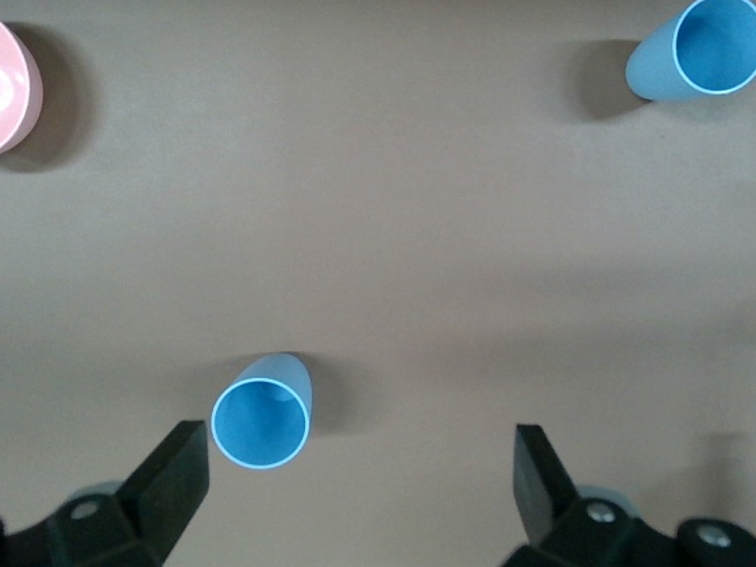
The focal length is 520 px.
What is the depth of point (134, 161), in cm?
49.2
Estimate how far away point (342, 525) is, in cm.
55.1
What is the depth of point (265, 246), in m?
0.509
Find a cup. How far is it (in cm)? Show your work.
Location: (708, 51)
Opposite edges: (672, 17), (727, 94)
Size in pixels = sqrt((727 - 672)^2 + (94 - 17)^2) = 95 px
Actual size ≈ 7.9 cm
Depth = focal length * actual size / size in pixels = 520 * 7.9 / 95 = 43.2 cm
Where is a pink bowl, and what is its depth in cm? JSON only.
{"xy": [2, 76], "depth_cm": 46.4}
